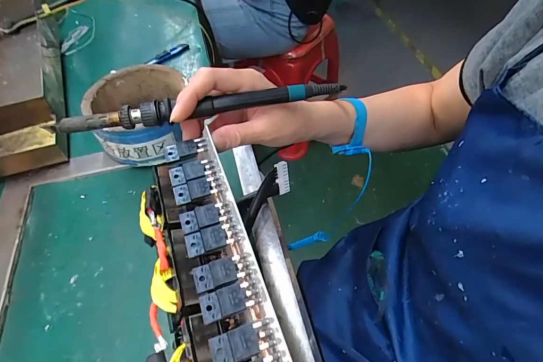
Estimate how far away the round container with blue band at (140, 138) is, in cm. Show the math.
Edges: (82, 98), (176, 98)
True size ≈ 11.7 cm
Apparent size = 176 − 82 = 94 px
Focal length ≈ 330 px
Distance = focal length × true size ÷ apparent size = 330 × 11.7 ÷ 94 = 41.1 cm
